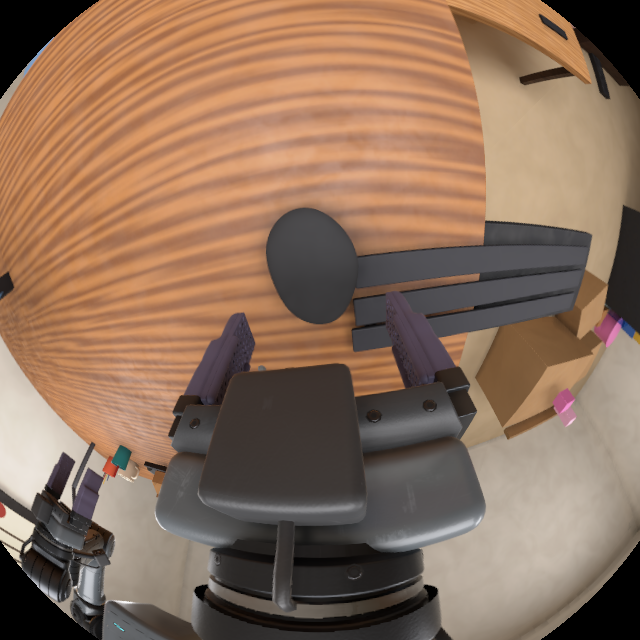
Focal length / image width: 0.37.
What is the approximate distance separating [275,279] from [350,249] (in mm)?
79

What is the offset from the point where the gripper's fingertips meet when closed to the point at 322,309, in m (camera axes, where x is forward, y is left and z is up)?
(0.074, -0.005, 0.010)

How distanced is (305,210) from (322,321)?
11.7cm

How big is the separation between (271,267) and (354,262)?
78mm

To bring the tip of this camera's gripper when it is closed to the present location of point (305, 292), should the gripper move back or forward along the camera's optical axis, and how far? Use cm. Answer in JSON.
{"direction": "forward", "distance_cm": 6.2}

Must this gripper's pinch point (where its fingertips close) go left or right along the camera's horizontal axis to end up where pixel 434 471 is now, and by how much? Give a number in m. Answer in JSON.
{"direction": "right", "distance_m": 0.031}

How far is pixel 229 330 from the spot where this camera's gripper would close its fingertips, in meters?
0.06

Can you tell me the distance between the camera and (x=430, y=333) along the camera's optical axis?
10.6cm

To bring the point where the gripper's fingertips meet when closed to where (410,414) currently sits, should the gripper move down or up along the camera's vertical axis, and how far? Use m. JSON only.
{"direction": "down", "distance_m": 0.029}

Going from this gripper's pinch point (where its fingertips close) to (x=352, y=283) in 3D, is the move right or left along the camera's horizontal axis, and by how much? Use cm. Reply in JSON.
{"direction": "right", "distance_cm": 3.3}

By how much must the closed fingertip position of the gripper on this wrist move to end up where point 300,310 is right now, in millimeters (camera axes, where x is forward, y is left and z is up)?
(83, 18, 9)

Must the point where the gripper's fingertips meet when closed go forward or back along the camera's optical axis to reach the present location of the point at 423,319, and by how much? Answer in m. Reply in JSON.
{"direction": "back", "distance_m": 0.043}

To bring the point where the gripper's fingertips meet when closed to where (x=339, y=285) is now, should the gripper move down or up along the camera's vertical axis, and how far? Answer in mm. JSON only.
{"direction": "up", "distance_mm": 31}

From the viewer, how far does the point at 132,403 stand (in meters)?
0.40

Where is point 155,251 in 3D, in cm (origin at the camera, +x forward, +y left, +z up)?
(21.9, 19.3, 8.0)

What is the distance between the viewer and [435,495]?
40mm

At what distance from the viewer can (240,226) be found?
21.2 cm

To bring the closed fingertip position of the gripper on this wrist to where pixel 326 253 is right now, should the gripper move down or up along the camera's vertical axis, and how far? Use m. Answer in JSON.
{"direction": "up", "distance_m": 0.055}

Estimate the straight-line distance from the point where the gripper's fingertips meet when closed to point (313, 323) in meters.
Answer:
0.10

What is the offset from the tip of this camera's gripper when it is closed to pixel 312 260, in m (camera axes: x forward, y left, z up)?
(0.037, 0.004, 0.050)
